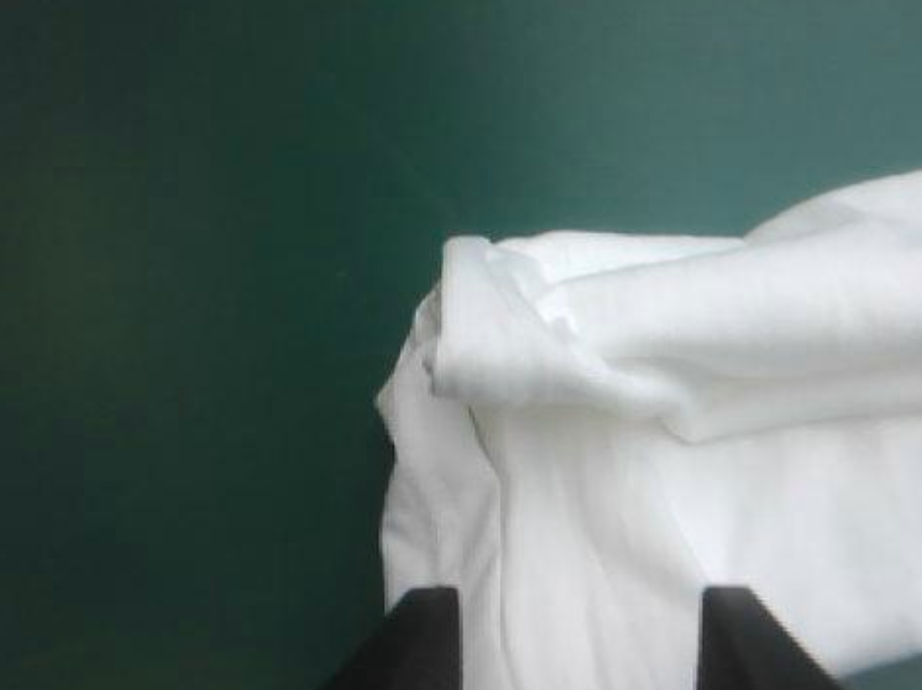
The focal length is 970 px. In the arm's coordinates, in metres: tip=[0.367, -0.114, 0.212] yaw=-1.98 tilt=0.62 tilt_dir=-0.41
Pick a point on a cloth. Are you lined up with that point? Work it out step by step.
Cloth: pixel (911, 410)
Spot straight below the gripper: (589, 656)
Offset right in the image ≈ 0.083 m
Offset up in the image ≈ 0.058 m
Image right, in the arm's axes = (cos(yaw), sin(yaw)) = (cos(-1.98), sin(-1.98)) = (-0.398, -0.917)
Image up, in the arm's axes = (-sin(yaw), cos(yaw)) = (0.917, -0.398)
Move = offset right · image right + offset up · image up = 0.083 · (-0.398, -0.917) + 0.058 · (0.917, -0.398) = (0.020, -0.099) m
New position = tip + move = (0.367, -0.114) + (0.020, -0.099) = (0.387, -0.213) m
Length of the move = √(0.020² + (-0.099)²) = 0.101 m
Lined up (within 0.02 m)? 0.101 ≥ 0.02, so no
